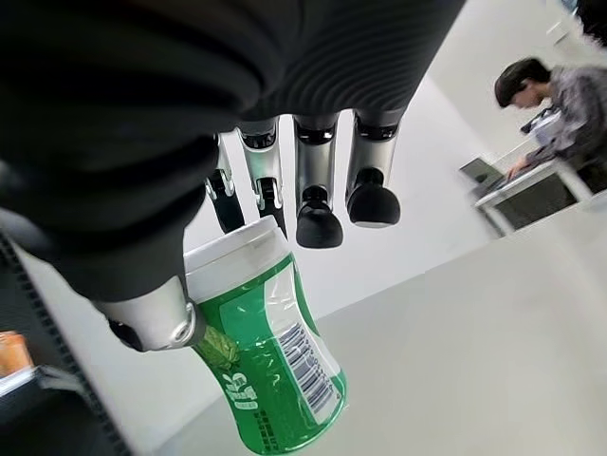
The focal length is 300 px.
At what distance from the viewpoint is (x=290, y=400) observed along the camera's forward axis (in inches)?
4.32

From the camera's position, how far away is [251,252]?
97 millimetres

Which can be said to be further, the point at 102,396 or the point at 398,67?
the point at 102,396

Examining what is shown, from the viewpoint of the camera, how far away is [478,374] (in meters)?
0.225

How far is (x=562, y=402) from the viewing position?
16.0 centimetres

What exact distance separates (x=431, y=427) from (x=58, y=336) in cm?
77.5

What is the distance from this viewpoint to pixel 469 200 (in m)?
1.511

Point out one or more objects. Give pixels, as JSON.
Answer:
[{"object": "person", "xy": [580, 114]}, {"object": "bottle", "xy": [276, 352]}]

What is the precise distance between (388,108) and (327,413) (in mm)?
111

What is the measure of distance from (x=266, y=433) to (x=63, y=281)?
0.810 metres

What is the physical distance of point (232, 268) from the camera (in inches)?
3.80

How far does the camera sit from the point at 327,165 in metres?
0.139

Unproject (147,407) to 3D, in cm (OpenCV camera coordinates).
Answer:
(-32.9, 38.4, 69.8)

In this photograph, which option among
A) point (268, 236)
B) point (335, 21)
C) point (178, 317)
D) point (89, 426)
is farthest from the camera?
point (89, 426)

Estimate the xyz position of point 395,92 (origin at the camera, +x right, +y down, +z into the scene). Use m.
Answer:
(0.028, -0.039, 0.078)

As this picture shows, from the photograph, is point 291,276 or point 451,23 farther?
point 291,276

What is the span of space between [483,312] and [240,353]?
303 millimetres

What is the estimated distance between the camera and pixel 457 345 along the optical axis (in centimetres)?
28.1
